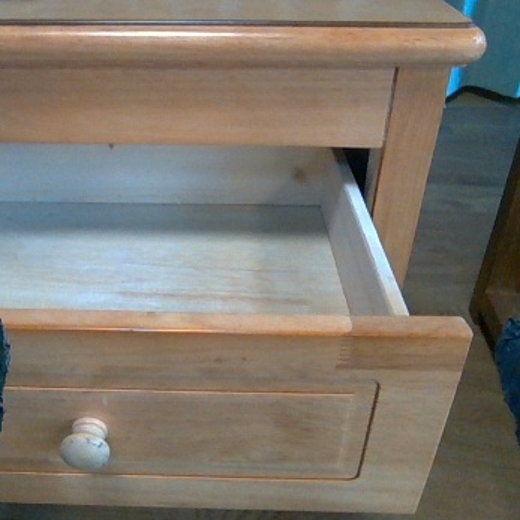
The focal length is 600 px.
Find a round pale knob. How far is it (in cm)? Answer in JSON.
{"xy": [83, 450], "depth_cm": 29.7}
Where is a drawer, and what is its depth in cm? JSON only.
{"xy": [194, 297], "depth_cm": 46.1}
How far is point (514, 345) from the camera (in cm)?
9.4
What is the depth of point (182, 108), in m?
0.421
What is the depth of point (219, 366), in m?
0.289
